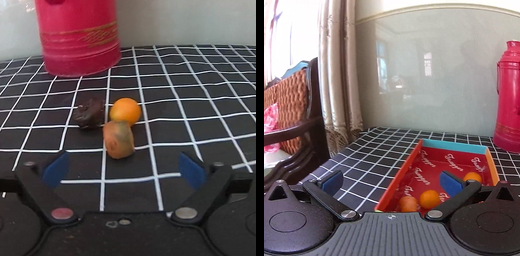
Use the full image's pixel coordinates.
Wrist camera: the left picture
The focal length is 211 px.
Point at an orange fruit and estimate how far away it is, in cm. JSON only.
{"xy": [125, 111], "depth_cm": 20.9}
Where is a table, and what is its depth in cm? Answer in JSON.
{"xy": [228, 109], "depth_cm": 24.2}
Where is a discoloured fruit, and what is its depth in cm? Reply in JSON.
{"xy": [117, 140], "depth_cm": 17.7}
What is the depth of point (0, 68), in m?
0.387
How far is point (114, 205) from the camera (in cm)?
14.9
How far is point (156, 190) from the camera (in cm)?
15.8
